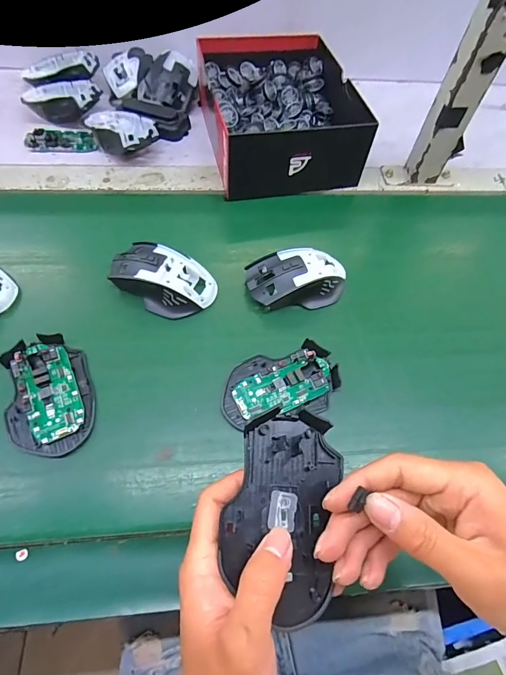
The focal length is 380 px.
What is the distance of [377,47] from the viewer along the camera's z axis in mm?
718

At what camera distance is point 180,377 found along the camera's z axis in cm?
37.7

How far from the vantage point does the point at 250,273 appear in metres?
0.43

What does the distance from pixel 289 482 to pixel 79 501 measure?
188 mm

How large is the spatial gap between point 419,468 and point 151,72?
629 mm

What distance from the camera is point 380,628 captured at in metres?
0.42

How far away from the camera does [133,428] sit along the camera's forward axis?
347mm

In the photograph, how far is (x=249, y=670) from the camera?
6.89 inches

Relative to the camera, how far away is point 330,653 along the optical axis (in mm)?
406

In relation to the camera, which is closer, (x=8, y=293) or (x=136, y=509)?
(x=136, y=509)

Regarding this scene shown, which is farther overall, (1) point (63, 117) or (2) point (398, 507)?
(1) point (63, 117)

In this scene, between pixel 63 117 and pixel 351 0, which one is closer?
pixel 63 117

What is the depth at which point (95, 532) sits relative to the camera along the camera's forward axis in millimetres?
307

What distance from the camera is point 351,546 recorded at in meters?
0.21

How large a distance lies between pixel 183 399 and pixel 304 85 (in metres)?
0.50

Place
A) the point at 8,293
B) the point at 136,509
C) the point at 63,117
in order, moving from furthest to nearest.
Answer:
the point at 63,117 → the point at 8,293 → the point at 136,509

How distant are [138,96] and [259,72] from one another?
187 mm

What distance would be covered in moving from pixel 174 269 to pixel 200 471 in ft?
0.67

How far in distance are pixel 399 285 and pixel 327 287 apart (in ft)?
0.64

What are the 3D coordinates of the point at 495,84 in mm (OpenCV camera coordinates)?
(412, -429, 650)

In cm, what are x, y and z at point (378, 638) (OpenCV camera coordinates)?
(13.6, 32.6, 41.5)

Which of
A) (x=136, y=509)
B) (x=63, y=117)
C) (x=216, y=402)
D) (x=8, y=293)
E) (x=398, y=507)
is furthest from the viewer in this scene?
(x=63, y=117)

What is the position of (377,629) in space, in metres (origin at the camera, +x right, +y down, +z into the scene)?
(0.137, 0.320, 0.420)
